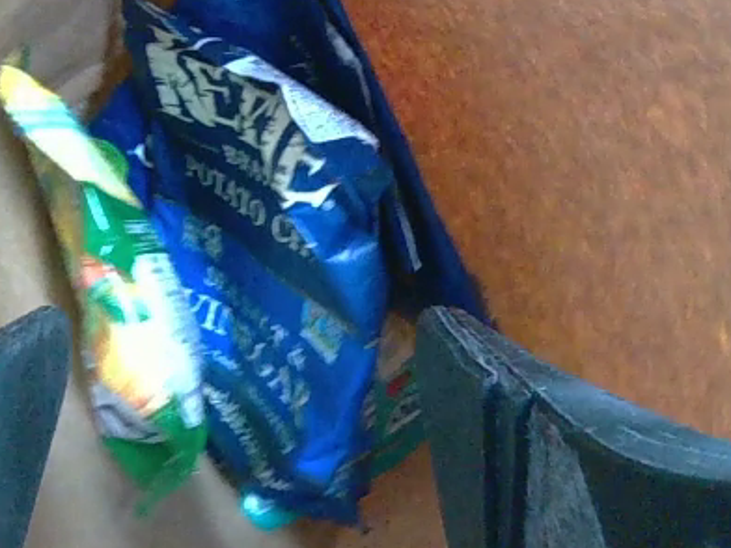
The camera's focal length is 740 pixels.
### what is distance of the green packet near [114, 323] to the camera
276 mm

### Does the blue packet near [282, 286] lie farther from the camera than the surface at [692, 511]? (Y/N)
Y

### Estimate the camera's range to the surface at [358, 466].
292 mm

### Measure the straight-line distance from the surface at [692, 511] to the blue packet near [282, 286].
217 mm

### What depth would a depth sensor at the camera report for the surface at [454, 351]?
126 mm

### Give the depth of the surface at [207, 422] relative to the camera.
319 mm

